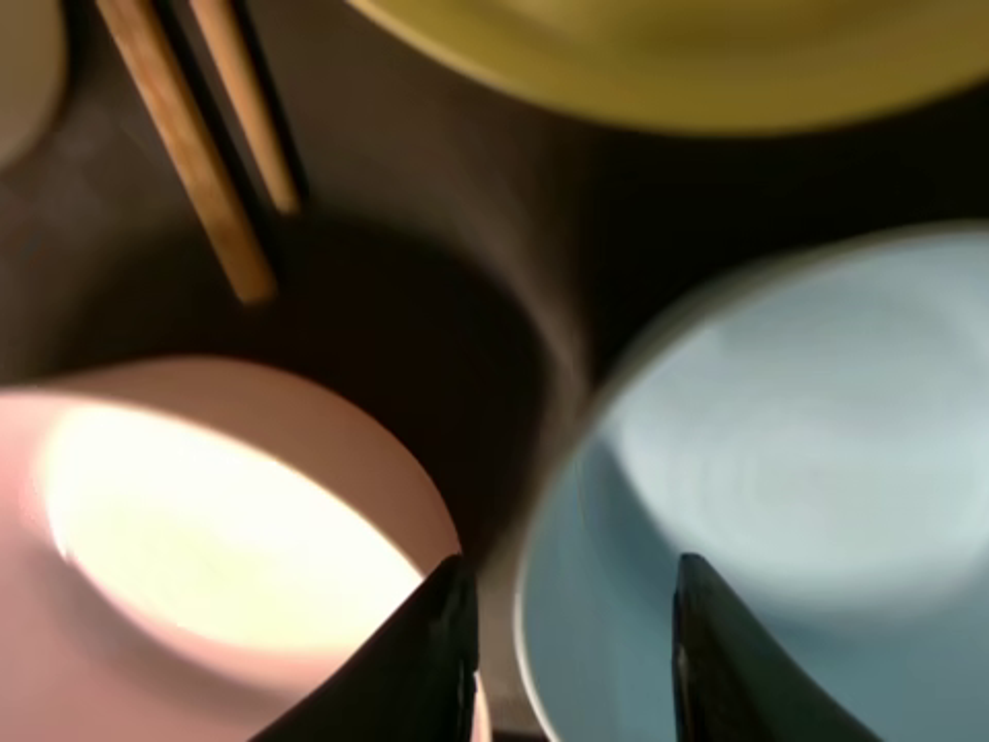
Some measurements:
For alignment with the chopstick at <217, 207>, the direction of travel is left.
In the gripper frame, the vertical correction needed to align with the chopstick at <217, 207> is 4.7 centimeters up.
The chopstick at <217, 207> sits 12.3 centimeters from the camera.
